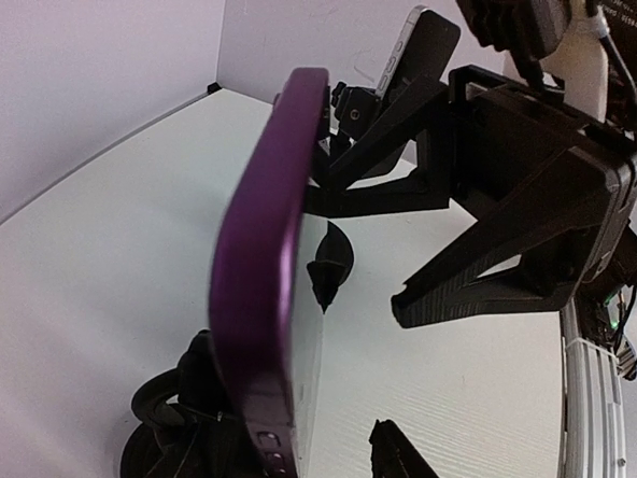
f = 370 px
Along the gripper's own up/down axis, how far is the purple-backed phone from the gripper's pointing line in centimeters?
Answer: up: 6.3 centimetres
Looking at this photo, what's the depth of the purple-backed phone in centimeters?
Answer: 4.3 centimetres
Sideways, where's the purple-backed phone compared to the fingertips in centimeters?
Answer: left: 0.3 centimetres
